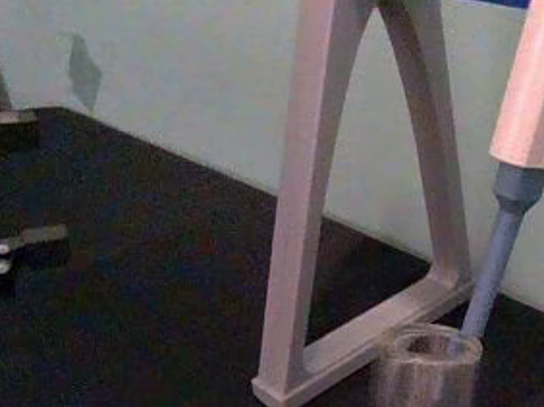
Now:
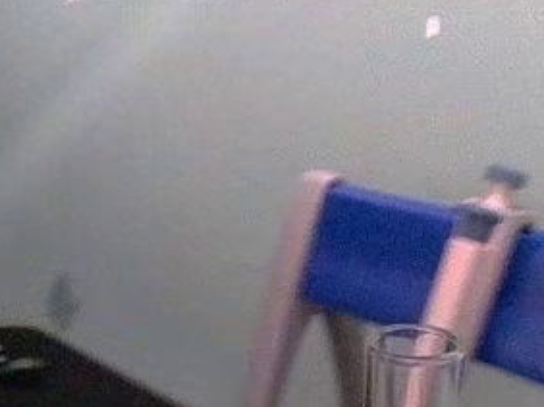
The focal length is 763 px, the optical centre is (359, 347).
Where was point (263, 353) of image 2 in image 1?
[306, 69]
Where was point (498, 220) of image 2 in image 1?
out of view
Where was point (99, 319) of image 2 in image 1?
[124, 84]
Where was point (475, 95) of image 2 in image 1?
out of view
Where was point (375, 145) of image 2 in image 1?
out of view
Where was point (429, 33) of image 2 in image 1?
out of view
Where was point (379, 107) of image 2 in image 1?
out of view
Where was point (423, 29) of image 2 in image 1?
out of view
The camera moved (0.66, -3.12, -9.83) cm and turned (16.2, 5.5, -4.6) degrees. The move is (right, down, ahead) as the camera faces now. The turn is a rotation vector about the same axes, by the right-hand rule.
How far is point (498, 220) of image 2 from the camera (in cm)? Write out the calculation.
In image 1: out of view, so can't triangulate
Depth: about 33.3 cm
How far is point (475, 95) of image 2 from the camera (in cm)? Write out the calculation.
In image 1: out of view, so can't triangulate
Depth: about 47.6 cm
